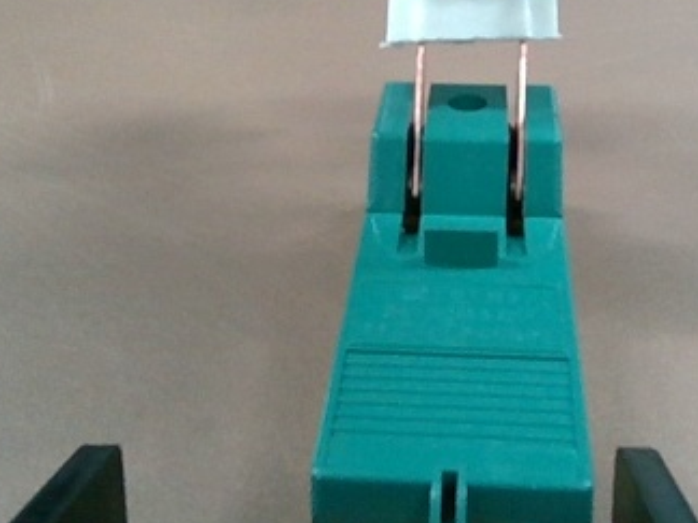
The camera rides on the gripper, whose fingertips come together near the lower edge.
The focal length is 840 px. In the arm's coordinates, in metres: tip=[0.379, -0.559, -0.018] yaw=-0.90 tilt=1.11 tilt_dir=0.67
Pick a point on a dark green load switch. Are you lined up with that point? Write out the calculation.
Dark green load switch: at (462, 371)
Spot straight below the gripper: (370, 498)
Offset right in the picture ≈ 0.017 m
Offset up in the picture ≈ -0.006 m (measured parallel to the ground, though from here the point appears above the landing spot)
Picture right, in the arm's axes = (cos(yaw), sin(yaw)) = (cos(-0.90), sin(-0.90)) = (0.622, -0.783)
Picture up, in the arm's axes = (-sin(yaw), cos(yaw)) = (0.783, 0.622)
Move = offset right × picture right + offset up × picture up = 0.017 × (0.622, -0.783) + (-0.006) × (0.783, 0.622) = (0.006, -0.017) m
Goal = tip + move = (0.379, -0.559) + (0.006, -0.017) = (0.385, -0.576) m
Length of the move = √(0.006² + (-0.017)²) = 0.018 m
Lined up (within 0.02 m)? 0.018 < 0.02, so yes
